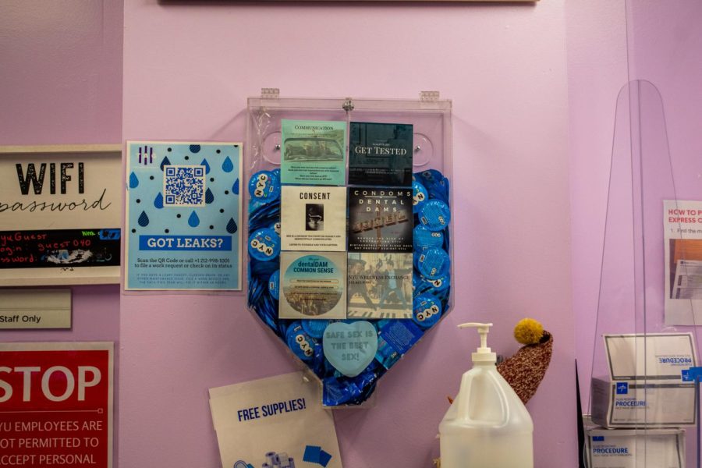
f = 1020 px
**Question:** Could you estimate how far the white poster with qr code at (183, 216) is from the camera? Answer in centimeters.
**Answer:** 193

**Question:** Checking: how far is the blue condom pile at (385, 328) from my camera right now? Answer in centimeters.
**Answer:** 188

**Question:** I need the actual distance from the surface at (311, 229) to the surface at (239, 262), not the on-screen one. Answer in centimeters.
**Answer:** 15

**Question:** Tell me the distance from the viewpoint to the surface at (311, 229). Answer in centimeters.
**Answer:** 188

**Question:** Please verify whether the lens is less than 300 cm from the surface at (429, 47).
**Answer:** yes

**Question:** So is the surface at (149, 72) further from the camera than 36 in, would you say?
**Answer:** yes

